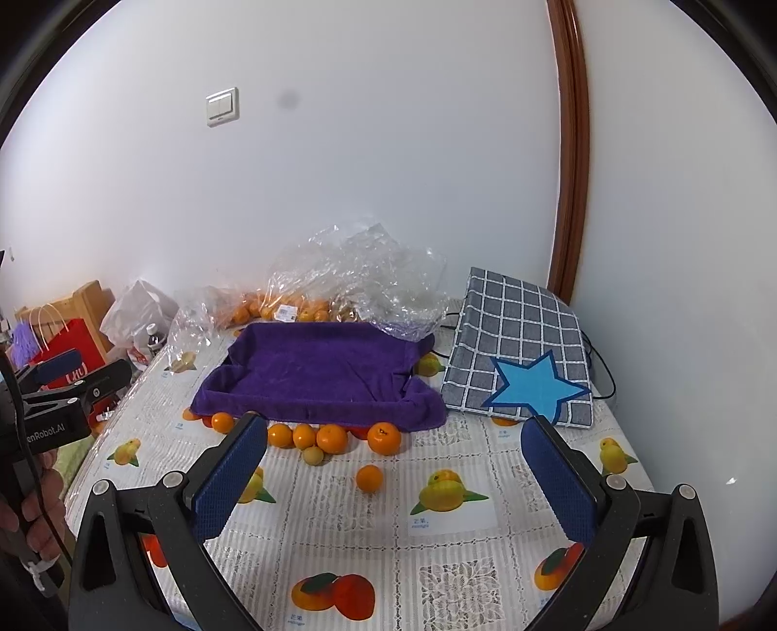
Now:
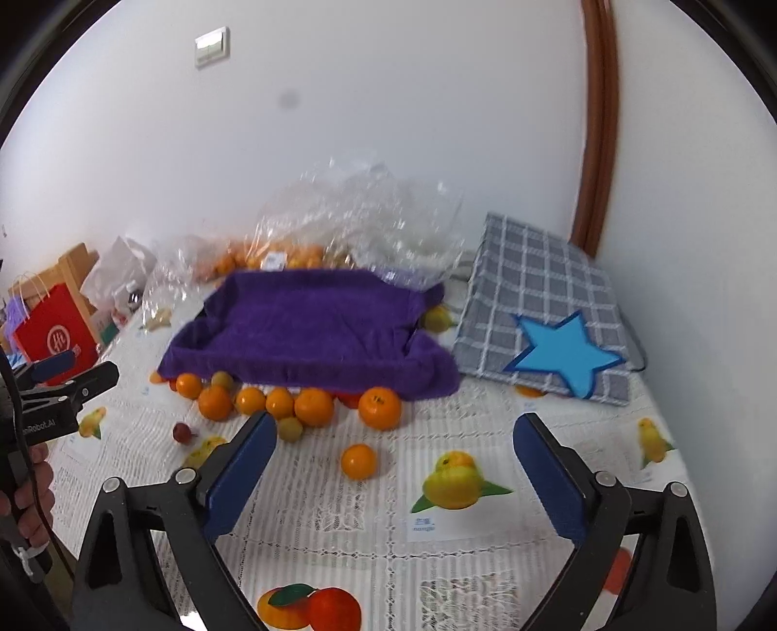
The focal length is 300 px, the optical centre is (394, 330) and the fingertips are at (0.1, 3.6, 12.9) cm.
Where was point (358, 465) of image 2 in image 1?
[369, 482]
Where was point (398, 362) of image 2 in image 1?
[397, 402]
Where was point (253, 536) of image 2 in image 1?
[287, 539]
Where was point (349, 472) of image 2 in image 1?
[362, 486]
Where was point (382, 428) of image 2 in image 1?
[386, 453]
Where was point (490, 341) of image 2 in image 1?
[471, 382]
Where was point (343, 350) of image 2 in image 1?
[351, 393]
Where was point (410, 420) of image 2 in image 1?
[407, 447]
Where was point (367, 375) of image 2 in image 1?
[373, 413]
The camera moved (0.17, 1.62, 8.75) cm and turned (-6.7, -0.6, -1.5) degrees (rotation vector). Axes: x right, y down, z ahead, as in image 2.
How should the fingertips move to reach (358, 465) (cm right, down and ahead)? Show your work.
Same point in image 1: (369, 482)
Lens distortion: too large to triangulate
Depth by eye: about 23.4 cm
Right of the camera: about -3.0 cm
Down from the camera: about 11.5 cm
Offset = (right, down, depth) - fingertips = (-3.0, 11.5, 23.4) - (0.1, 3.6, 12.9) = (-3.1, 7.9, 10.5) cm
Is that point where the fingertips would close? no
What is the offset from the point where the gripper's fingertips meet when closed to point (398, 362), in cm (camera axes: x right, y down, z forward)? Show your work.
Same point in image 1: (397, 402)
Lens distortion: small
Without the rotation = (397, 402) rotated by (6.7, 0.6, 1.5) degrees = (399, 366)
Parallax in y = 366 - 362 = 4 px, too small to triangulate
Depth by eye: about 30.7 cm
Right of the camera = (x - centre x) * depth / focal length = (398 - 394) * 30.7 / 300 = 0.4 cm
Down from the camera = (y - centre y) * depth / focal length = (362 - 330) * 30.7 / 300 = 3.3 cm
Offset = (right, down, depth) - fingertips = (0.4, 3.3, 30.7) - (0.1, 3.6, 12.9) = (0.3, -0.3, 17.8) cm
Is that point where the fingertips would close? no
